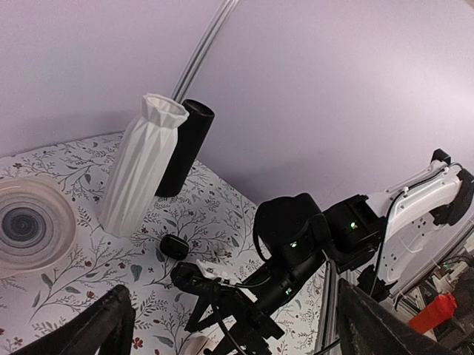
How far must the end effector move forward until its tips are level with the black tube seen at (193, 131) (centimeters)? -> 40.9
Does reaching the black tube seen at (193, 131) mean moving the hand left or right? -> left
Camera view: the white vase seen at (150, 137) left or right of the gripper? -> left
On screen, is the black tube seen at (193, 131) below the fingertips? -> no
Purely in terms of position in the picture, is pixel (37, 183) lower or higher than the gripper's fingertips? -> higher
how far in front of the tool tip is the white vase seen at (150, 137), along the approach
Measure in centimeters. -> 24.3
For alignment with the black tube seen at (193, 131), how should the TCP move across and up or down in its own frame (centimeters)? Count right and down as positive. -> [-8.2, 4.5]
